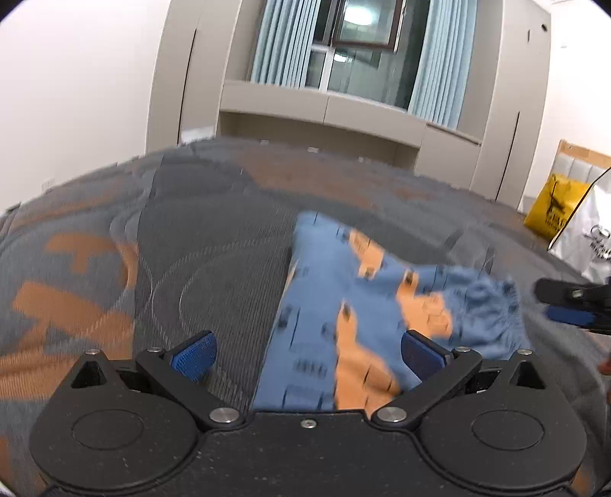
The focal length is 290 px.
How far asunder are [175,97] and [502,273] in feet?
6.687

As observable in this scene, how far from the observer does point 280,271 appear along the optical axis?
0.270 metres

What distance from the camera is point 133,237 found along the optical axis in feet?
0.882

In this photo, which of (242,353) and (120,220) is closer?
(242,353)

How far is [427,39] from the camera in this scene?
1.660 metres

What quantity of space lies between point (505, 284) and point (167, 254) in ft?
1.088

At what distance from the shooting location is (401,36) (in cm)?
200.8

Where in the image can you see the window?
[363,42]

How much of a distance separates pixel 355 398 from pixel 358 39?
2744mm

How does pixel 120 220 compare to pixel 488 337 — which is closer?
pixel 488 337

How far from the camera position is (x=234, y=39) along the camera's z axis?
141.1 cm

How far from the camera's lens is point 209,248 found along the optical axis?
0.284 metres

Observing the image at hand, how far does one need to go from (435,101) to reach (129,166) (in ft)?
7.508

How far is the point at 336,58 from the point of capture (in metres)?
2.045

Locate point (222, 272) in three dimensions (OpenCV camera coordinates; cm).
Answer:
(-8.0, 0.9, 24.9)

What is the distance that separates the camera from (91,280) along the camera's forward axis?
0.185 metres

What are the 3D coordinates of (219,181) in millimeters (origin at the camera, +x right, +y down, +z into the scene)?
(-181, -160, 522)

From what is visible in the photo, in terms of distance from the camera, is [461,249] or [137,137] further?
[137,137]
